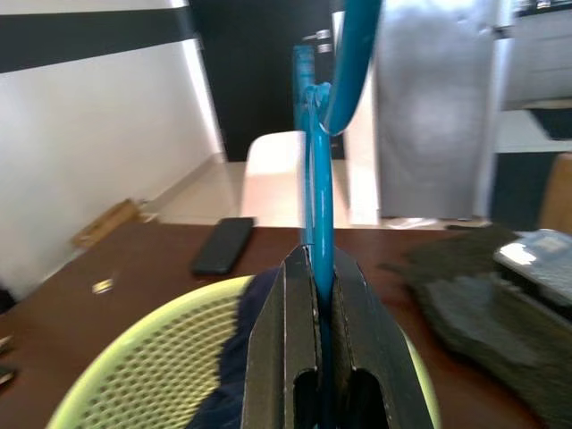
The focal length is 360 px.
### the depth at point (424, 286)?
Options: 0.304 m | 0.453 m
0.453 m

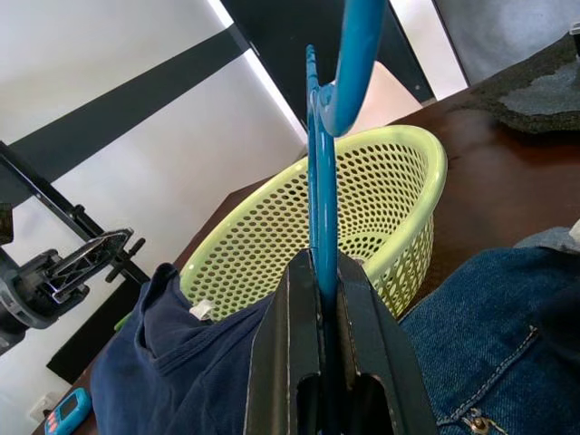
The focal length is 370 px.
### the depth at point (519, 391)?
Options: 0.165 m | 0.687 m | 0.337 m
0.165 m

